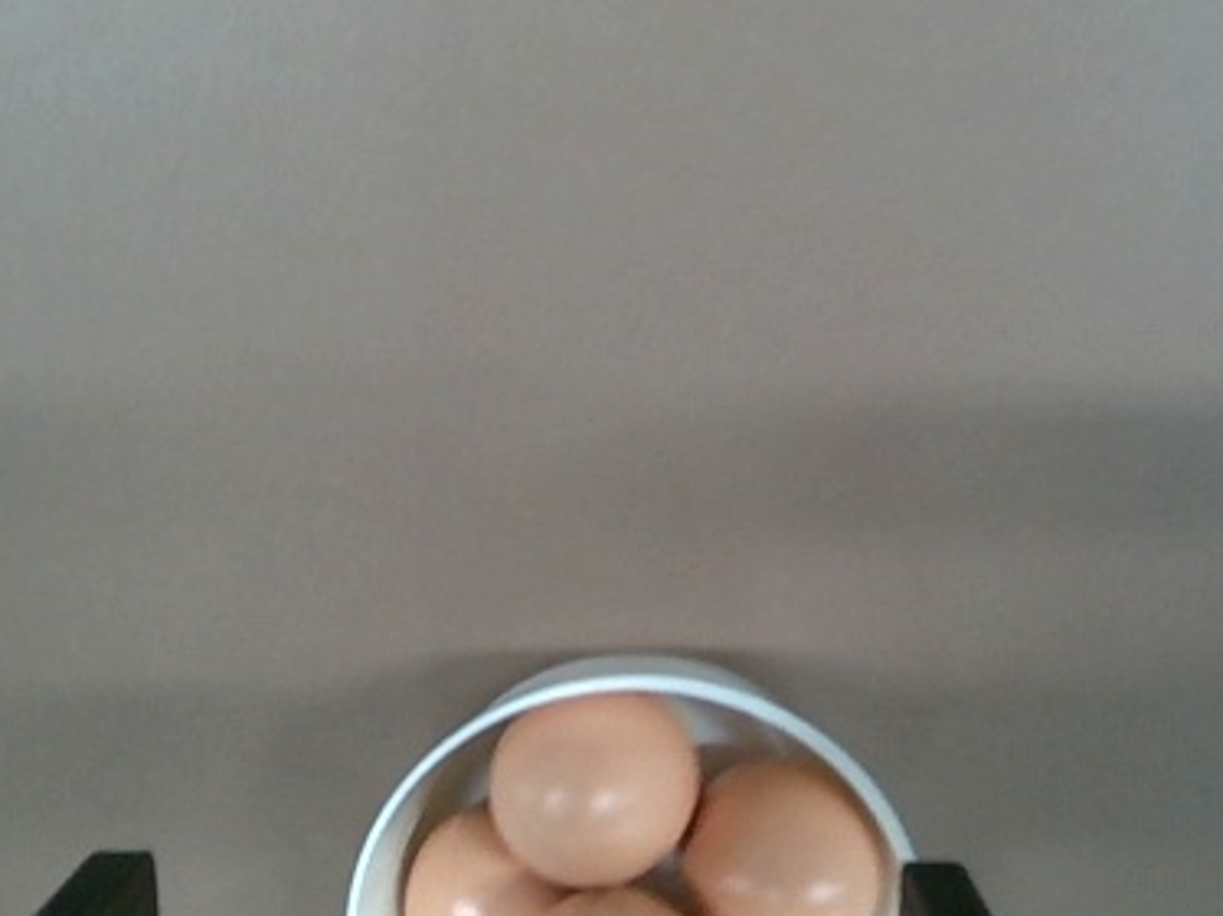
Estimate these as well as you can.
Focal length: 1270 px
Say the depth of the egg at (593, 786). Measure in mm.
243 mm

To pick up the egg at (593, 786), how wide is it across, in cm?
4.2 cm

